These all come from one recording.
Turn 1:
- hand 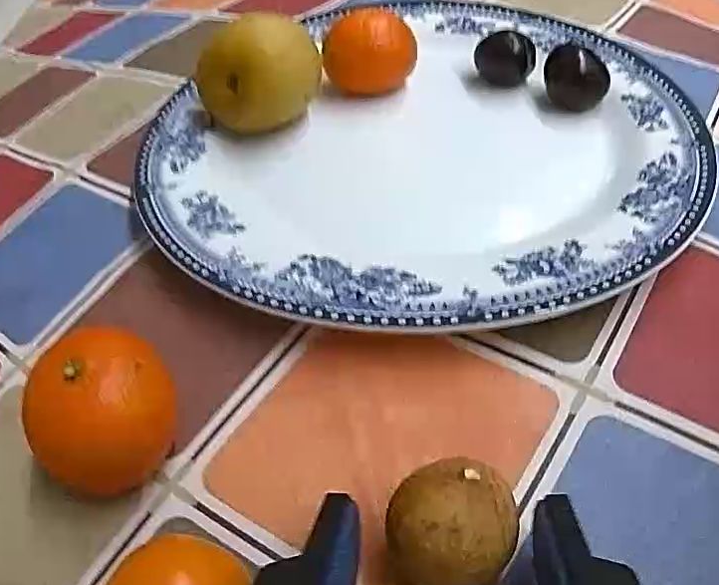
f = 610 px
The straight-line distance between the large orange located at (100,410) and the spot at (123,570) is 3.7 centimeters.
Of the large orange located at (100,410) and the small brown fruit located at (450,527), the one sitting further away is the large orange.
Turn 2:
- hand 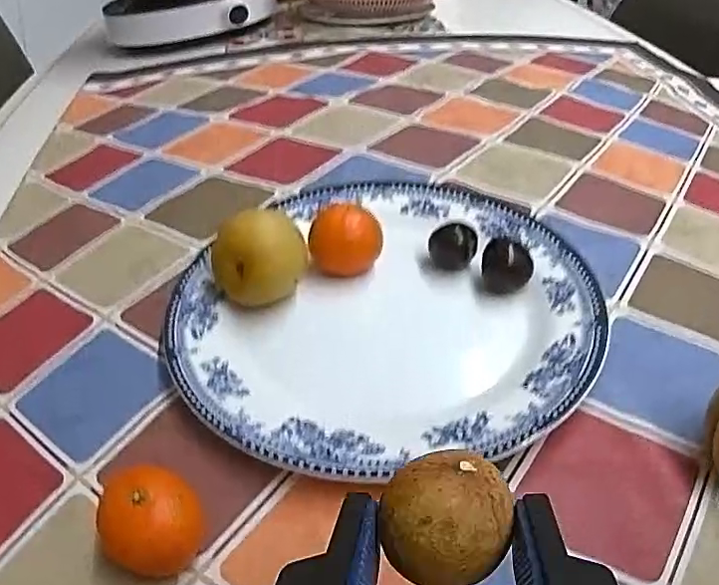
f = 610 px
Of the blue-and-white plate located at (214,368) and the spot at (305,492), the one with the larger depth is the blue-and-white plate located at (214,368).
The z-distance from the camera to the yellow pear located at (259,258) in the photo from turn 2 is 29.1 centimeters.
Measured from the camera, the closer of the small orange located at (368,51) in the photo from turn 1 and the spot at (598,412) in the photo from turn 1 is the spot at (598,412) in the photo from turn 1.
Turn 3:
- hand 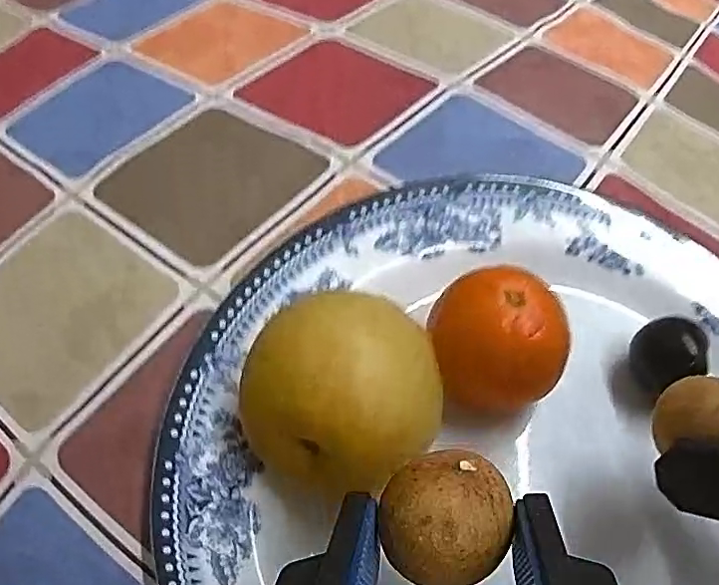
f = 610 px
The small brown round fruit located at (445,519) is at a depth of 10.0 centimeters.
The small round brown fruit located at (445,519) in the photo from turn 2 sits 10.1 centimeters from the camera.
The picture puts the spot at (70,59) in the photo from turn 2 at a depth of 77.6 centimeters.
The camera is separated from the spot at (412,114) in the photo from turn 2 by 51.7 centimeters.
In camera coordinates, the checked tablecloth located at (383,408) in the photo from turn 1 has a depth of 15.2 centimeters.
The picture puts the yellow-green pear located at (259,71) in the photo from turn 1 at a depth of 21.3 centimeters.
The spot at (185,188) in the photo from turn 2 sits 42.8 centimeters from the camera.
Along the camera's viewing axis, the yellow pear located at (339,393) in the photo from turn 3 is 12.6 centimeters out.
